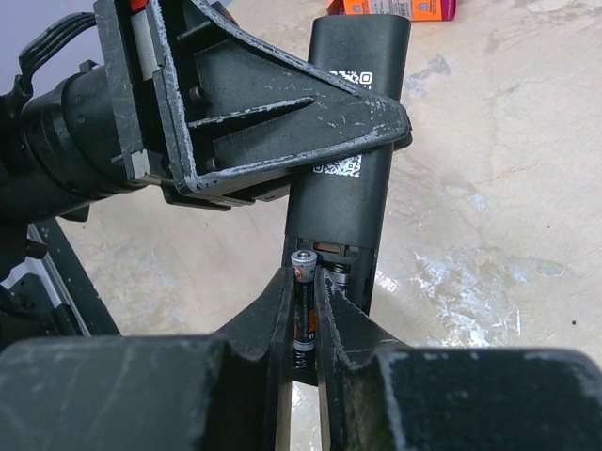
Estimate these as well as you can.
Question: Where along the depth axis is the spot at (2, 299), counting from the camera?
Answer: It's roughly 0.417 metres from the lens.

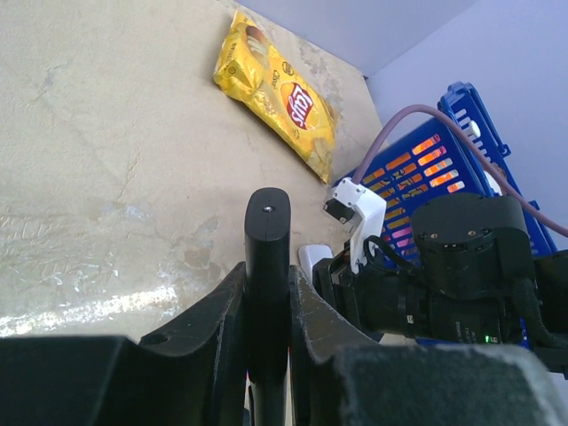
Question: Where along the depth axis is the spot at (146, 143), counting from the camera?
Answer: It's roughly 0.340 metres from the lens.

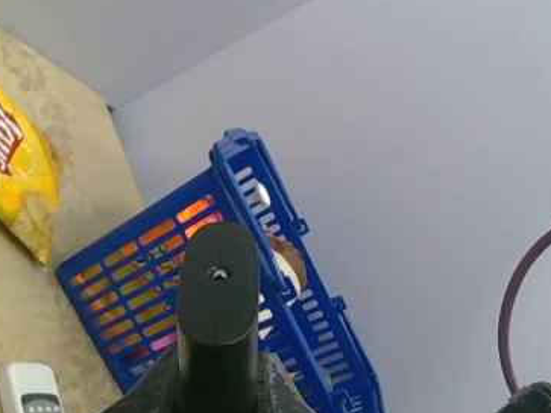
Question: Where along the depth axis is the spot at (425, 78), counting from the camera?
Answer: It's roughly 0.870 metres from the lens.

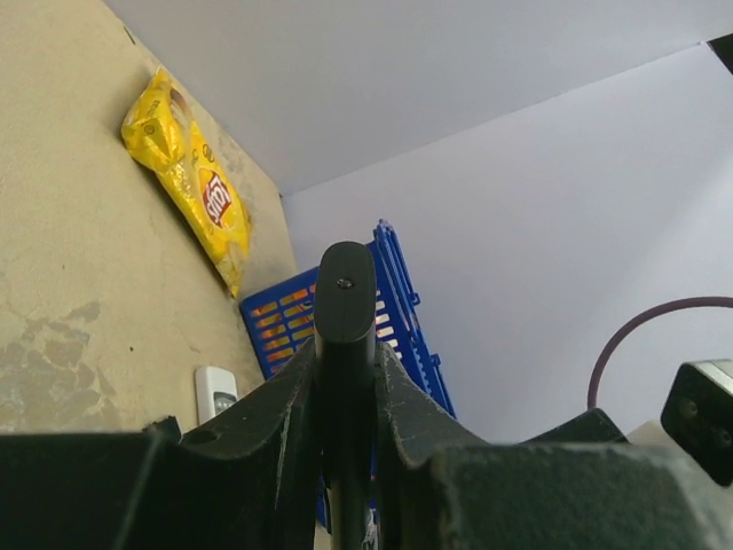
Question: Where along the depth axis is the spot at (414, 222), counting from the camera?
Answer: It's roughly 0.924 metres from the lens.

